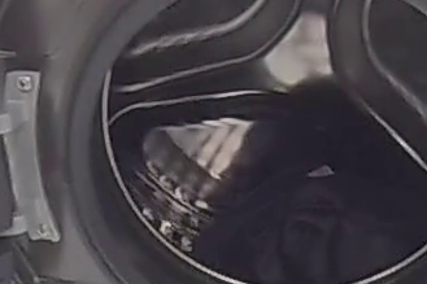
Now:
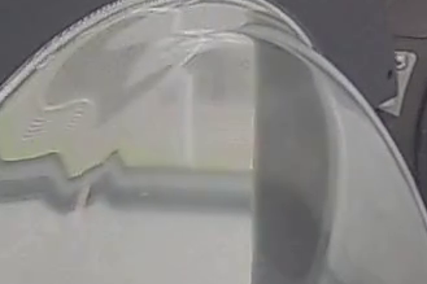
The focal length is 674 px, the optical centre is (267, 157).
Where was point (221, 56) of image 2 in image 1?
out of view
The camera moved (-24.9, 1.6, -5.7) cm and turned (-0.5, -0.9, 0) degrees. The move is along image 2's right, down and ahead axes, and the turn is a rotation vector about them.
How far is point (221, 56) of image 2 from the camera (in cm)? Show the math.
Match in image 1: out of view, so can't triangulate
Depth by eye ≈ 28.4 cm
